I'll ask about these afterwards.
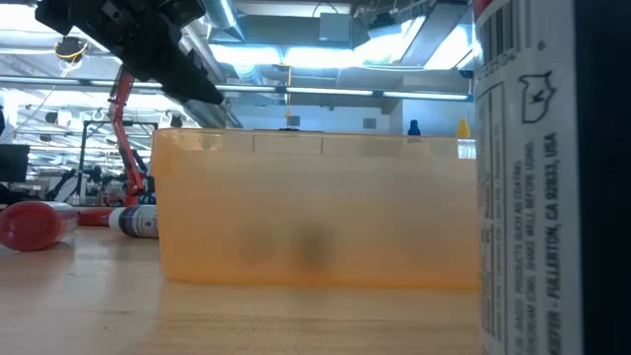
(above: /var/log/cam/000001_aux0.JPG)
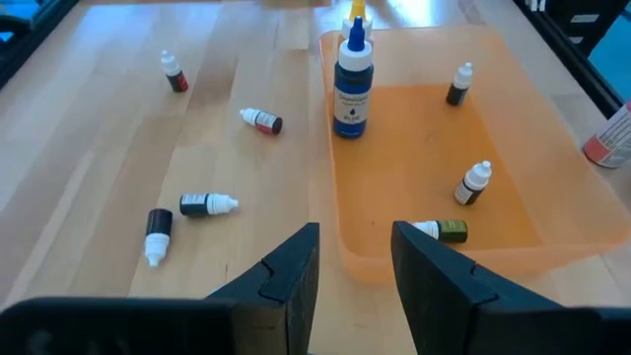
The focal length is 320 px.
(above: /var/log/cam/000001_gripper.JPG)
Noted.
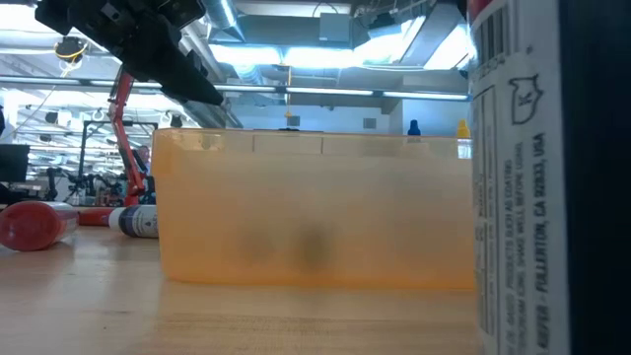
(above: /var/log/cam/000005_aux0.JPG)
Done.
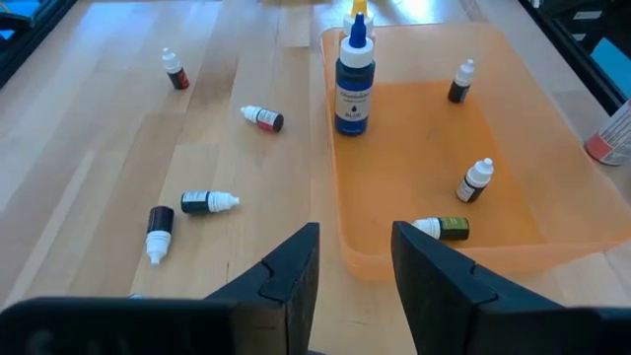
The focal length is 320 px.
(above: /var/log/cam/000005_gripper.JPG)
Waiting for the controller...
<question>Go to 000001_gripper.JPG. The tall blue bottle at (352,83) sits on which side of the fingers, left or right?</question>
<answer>Looks like right.</answer>
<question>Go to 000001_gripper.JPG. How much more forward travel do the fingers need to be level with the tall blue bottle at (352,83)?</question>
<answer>0.189 metres or so.</answer>
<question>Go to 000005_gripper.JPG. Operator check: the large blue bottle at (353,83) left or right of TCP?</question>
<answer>Right, judging by the image.</answer>
